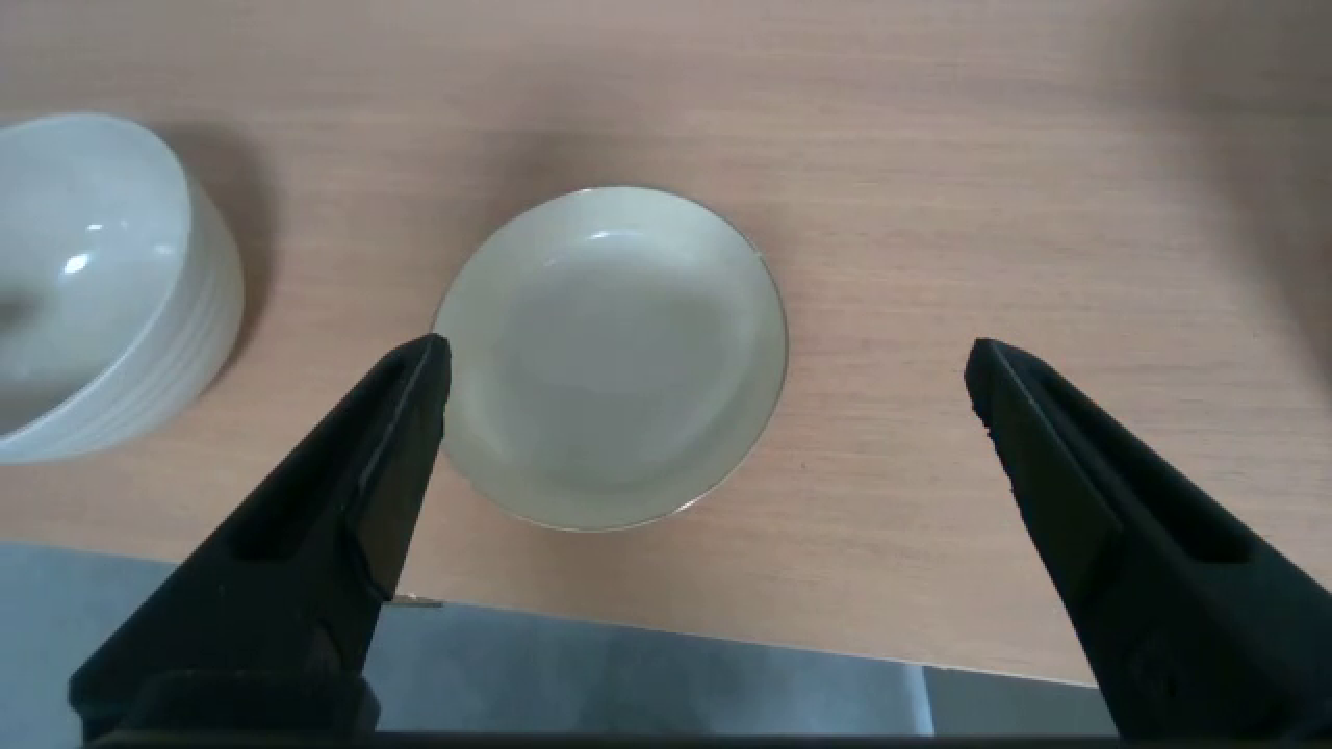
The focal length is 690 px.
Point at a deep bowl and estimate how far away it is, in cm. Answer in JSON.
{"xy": [94, 271], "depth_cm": 34.8}
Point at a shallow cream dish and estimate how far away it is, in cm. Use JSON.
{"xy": [615, 356], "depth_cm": 31.2}
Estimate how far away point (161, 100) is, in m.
0.410
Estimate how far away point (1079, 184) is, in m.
0.307
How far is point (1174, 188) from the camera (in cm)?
29.9
